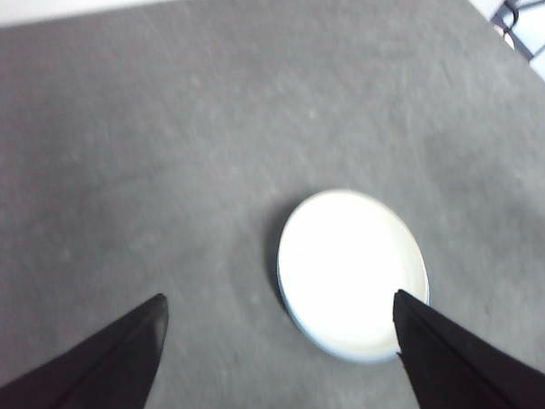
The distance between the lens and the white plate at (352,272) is 51.9 cm.
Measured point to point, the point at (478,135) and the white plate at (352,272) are 38.9 cm apart.
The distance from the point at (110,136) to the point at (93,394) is 48.2 cm.
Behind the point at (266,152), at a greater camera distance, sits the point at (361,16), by 20.5 cm.
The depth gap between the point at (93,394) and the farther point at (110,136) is 43.4 cm.
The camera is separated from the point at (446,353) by 8.7 cm.
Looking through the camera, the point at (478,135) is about 71.5 cm away.
